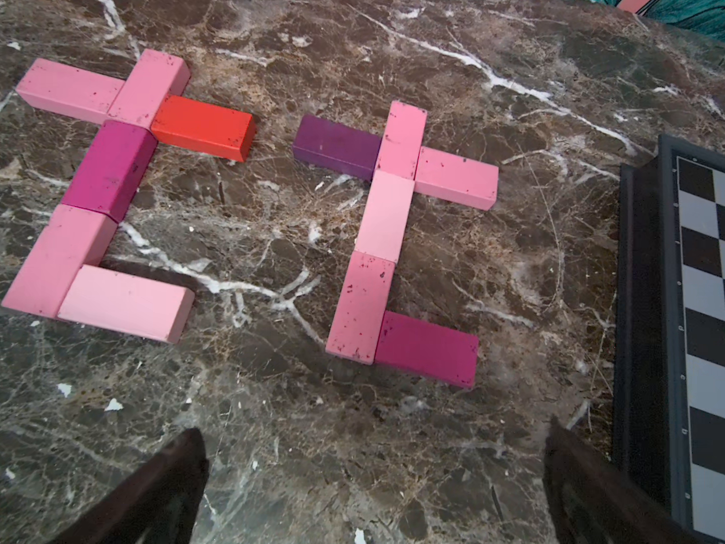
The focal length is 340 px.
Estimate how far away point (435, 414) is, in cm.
20.4
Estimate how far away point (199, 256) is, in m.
0.216
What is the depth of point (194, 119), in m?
0.231
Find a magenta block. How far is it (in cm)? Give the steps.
Position in the image: (102, 190)
Edge pixels: (92, 210), (131, 125)
Span in pixels = sqrt((131 - 92)^2 + (210 - 125)^2) = 94 px
Actual span: about 5.9 cm
Depth = focal length * actual span / span in pixels = 340 * 5.9 / 94 = 21.3 cm
